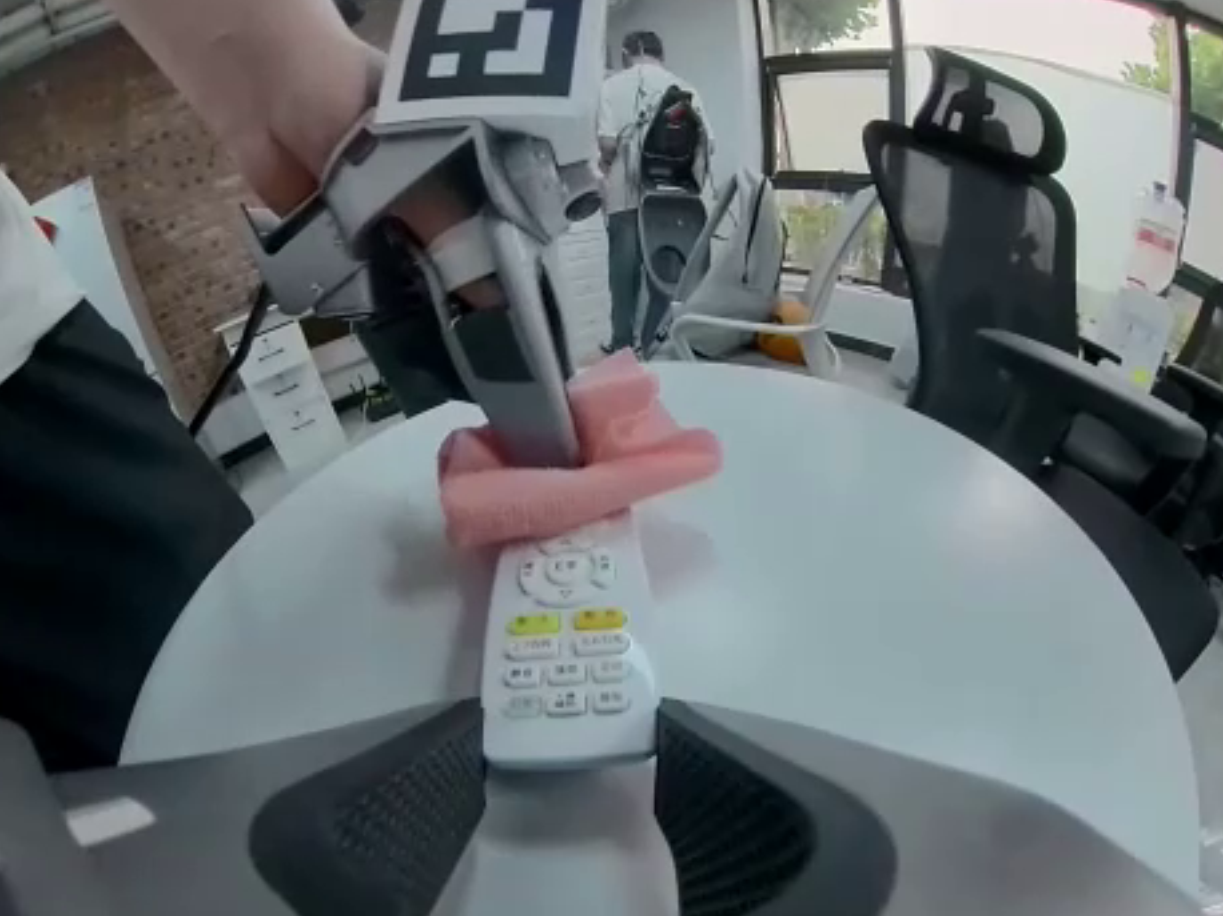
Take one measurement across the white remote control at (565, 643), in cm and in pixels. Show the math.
True size ≈ 4.6 cm
Endpoints: (486, 648), (638, 640)
Size in pixels = √((638 - 486)² + (648 - 640)²) = 152 px
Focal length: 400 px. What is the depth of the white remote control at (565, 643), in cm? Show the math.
Depth = focal length · true size / size in pixels = 400 · 4.6 / 152 = 12.1 cm
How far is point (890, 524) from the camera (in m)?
0.164
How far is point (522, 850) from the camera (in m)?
0.089
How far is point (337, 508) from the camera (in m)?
0.233
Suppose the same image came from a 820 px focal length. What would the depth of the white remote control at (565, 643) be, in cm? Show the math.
Depth = focal length · true size / size in pixels = 820 · 4.6 / 152 = 24.8 cm
